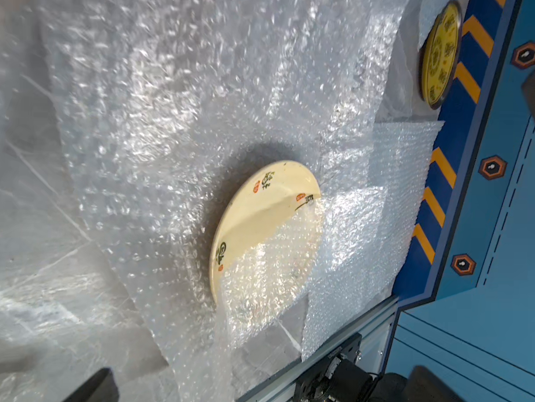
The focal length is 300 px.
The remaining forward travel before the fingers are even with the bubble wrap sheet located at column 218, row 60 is 17 cm.
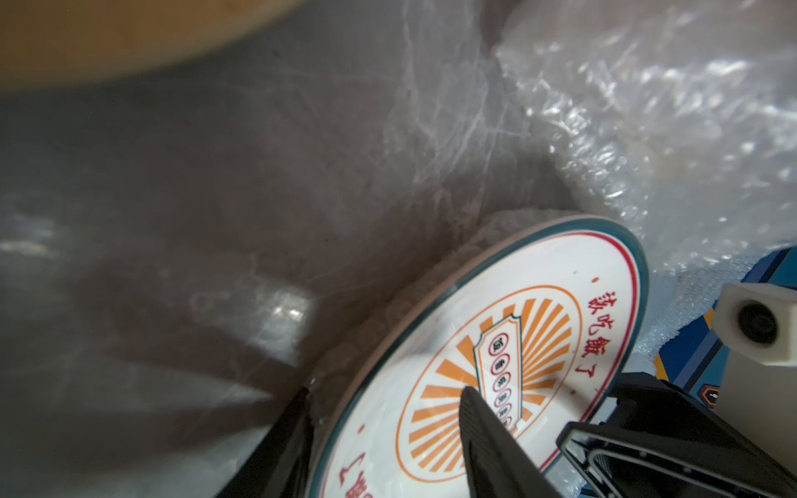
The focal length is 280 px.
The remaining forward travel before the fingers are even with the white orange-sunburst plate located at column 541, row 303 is 3 cm.
